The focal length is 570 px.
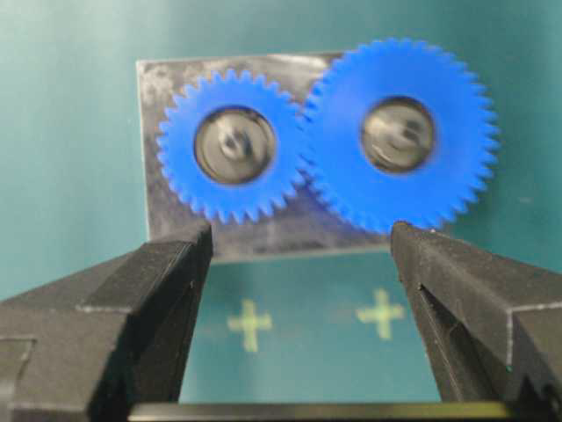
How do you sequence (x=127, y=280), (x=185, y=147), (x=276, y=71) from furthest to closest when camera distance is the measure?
(x=276, y=71)
(x=185, y=147)
(x=127, y=280)

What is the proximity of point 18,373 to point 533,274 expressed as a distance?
0.088 meters

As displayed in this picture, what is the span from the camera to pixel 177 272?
0.398 feet

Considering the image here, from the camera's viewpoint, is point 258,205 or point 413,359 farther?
point 413,359

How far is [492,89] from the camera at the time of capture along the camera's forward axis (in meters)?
0.310

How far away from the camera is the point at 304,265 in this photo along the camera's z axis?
0.301 meters

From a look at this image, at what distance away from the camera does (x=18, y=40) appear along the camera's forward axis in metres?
0.291

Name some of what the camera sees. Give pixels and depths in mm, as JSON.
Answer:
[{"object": "metal washer", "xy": [234, 145], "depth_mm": 229}, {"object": "base plate", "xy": [168, 79], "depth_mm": 272}]

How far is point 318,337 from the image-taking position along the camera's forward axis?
302mm

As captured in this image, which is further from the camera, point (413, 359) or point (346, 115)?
point (413, 359)

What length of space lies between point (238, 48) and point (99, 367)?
0.800ft

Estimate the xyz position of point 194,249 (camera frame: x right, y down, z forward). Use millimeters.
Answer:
(-20, 7, 135)

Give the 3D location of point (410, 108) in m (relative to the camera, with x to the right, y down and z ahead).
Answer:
(0.057, -0.047, 0.243)

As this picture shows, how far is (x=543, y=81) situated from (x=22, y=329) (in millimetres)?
308

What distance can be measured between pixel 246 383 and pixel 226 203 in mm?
112

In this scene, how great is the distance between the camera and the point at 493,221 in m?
0.310

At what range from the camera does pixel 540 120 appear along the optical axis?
0.312 m

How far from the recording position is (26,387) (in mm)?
78
